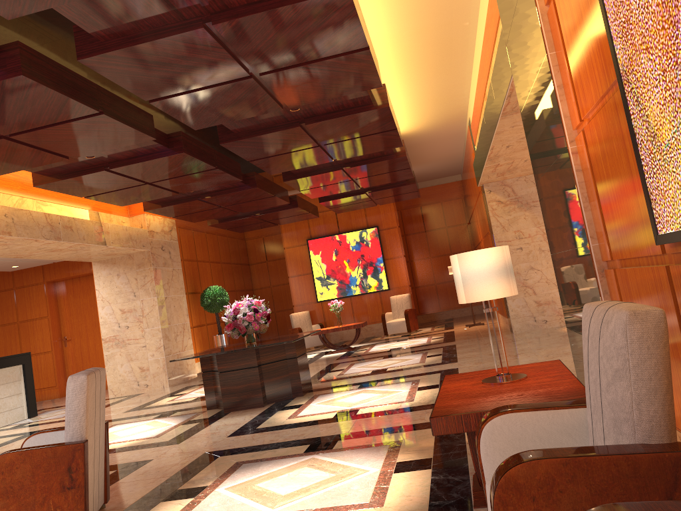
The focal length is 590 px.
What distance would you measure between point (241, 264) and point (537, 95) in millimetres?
14708

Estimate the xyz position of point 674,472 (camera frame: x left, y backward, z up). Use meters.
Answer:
(-0.91, -1.61, -0.66)

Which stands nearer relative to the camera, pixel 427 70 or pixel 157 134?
pixel 157 134

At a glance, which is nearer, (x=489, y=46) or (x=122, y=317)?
(x=489, y=46)

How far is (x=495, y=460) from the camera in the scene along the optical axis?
89.3 inches

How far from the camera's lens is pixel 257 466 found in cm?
448

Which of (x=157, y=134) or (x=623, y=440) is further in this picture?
(x=157, y=134)

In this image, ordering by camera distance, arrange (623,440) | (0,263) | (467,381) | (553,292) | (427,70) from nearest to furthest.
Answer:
(623,440) → (467,381) → (427,70) → (553,292) → (0,263)

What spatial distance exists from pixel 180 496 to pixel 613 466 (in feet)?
10.7

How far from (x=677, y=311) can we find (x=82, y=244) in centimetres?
921

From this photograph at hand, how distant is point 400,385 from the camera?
702 cm

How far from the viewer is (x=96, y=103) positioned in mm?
5634

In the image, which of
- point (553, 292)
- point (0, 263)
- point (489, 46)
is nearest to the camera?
point (489, 46)

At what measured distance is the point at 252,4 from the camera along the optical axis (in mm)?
4322

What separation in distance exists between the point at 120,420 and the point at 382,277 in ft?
28.4

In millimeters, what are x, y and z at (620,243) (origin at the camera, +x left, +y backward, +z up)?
(-1446, -3047, -62)

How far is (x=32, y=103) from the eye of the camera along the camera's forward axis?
5.19m

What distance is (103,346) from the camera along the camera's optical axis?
467 inches

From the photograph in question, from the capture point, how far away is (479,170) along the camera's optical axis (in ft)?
32.6

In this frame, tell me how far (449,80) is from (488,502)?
793 cm

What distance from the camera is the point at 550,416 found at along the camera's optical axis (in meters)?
2.25

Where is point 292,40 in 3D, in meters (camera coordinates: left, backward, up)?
(0.40, -4.84, 1.57)

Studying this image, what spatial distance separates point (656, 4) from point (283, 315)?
1693cm
